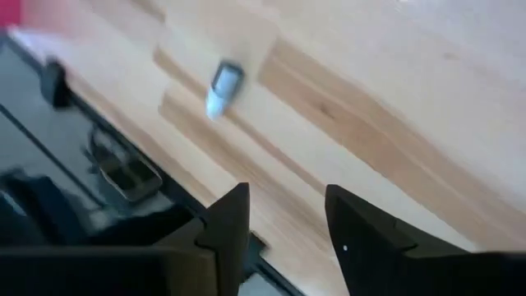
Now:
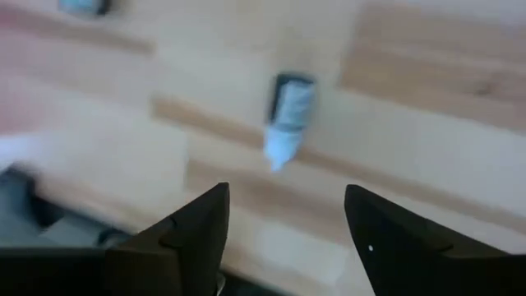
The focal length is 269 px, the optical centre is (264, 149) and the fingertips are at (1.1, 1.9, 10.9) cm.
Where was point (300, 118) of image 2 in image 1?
[227, 90]
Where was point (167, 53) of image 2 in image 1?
[171, 24]
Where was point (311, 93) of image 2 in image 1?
[235, 78]
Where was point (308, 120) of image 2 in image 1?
[232, 94]
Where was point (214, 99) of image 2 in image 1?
[188, 62]
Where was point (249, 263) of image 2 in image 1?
[180, 172]
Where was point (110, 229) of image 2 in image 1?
[100, 124]
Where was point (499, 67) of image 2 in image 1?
[333, 99]
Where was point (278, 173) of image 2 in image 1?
[211, 121]
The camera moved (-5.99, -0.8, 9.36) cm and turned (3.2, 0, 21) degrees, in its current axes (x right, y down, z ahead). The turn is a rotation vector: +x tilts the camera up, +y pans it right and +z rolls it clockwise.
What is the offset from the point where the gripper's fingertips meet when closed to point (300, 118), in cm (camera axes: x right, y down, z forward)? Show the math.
In image 1: (227, 90)
Lens distortion: small
Without the rotation = (227, 90) rotated by (-3.2, 0, -21) degrees = (212, 122)
Shift in x = 212 - 300 = -88 px
Pixels from centre = 212 - 264 = -52 px
Depth = (focal length × move right - pixels from centre × move ahead) / shift = (269 × (-5.99) - (-52) × 9.36) / (-88) = (-1611.31 - (-486.72)) / (-88) = -1124.59 / (-88) = 12.8 cm
Right of the camera = (x - centre x) × depth / focal length = (300 - 264) × 12.8 / 269 = 1.7 cm
Down from the camera = (y - centre y) × depth / focal length = (118 - 149) × 12.8 / 269 = -1.5 cm
From the fingertips = (right, down, depth) - fingertips = (1.7, -1.5, 12.8) - (1.1, 1.9, 10.9) = (0.6, -3.4, 1.9) cm
If I closed now, would that point be between the fingertips? no
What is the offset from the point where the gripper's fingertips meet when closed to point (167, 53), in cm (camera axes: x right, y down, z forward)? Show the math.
In image 1: (171, 24)
Lens distortion: small
Without the rotation = (171, 24) rotated by (-3.2, 0, -21) degrees = (138, 82)
Shift in x = 138 - 167 = -29 px
Pixels from centre = 138 - 264 = -126 px
Depth = (focal length × move right - pixels from centre × move ahead) / shift = (269 × (-5.99) - (-126) × 9.36) / (-29) = (-1611.31 - (-1179.36)) / (-29) = -431.95 / (-29) = 14.9 cm
Right of the camera = (x - centre x) × depth / focal length = (167 - 264) × 14.9 / 269 = -5.4 cm
Down from the camera = (y - centre y) × depth / focal length = (53 - 149) × 14.9 / 269 = -5.3 cm
From the fingertips = (right, down, depth) - fingertips = (-5.4, -5.3, 14.9) - (1.1, 1.9, 10.9) = (-6.5, -7.2, 4.0) cm
If I closed now, would that point be between the fingertips? no
